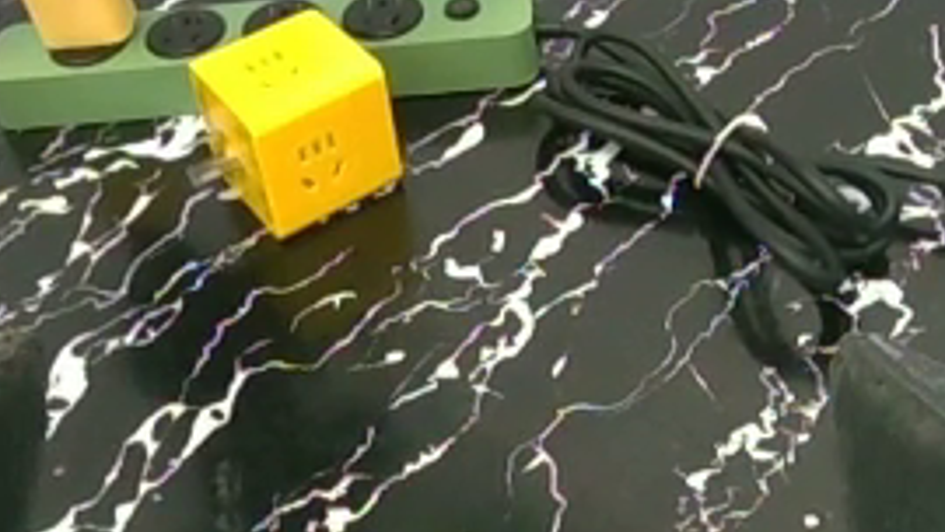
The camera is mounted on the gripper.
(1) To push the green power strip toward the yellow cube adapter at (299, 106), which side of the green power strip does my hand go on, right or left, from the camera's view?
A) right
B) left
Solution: A) right
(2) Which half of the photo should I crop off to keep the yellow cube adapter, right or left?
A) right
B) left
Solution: A) right
